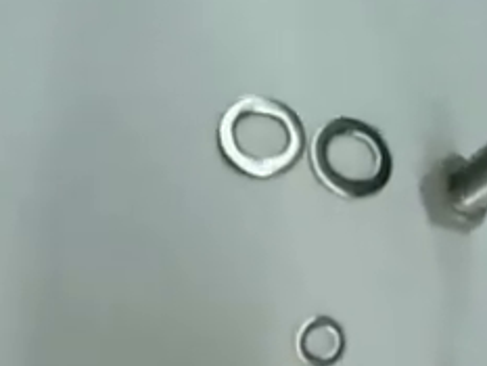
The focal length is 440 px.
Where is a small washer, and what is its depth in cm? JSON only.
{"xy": [253, 168], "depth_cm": 17.0}
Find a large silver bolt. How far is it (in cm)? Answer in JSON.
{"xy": [462, 189], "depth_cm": 15.0}
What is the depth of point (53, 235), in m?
0.162
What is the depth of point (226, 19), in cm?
18.9
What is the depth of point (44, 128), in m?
0.173
